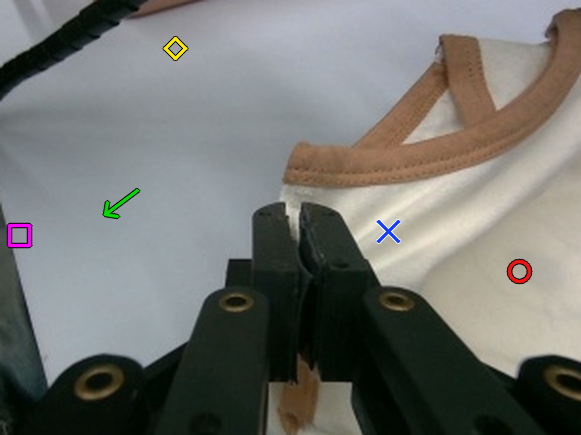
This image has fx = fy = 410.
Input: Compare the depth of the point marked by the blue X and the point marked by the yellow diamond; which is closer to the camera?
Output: The point marked by the blue X.
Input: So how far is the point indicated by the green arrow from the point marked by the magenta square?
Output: 4.0 centimeters.
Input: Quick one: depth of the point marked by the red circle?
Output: 19.4 centimeters.
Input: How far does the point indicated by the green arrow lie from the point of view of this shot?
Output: 19.6 centimeters.
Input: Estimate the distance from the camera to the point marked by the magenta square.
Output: 18.5 centimeters.
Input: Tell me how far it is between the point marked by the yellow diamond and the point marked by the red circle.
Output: 24.9 centimeters.
